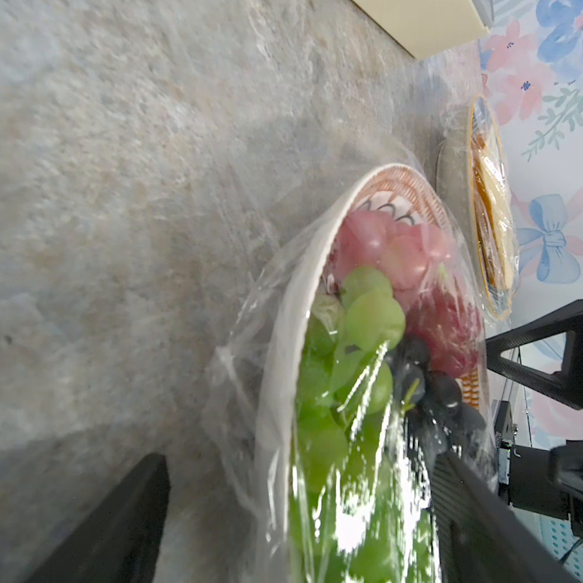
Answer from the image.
What's the along-axis gap between the gripper tips and the plastic wrap at (473, 171), in inches? Round it.
9
Find the left/right offset of the plastic wrap at (473, 171) relative to the tips of the gripper. I need it in inches. Round it. Count right as positive.
+5
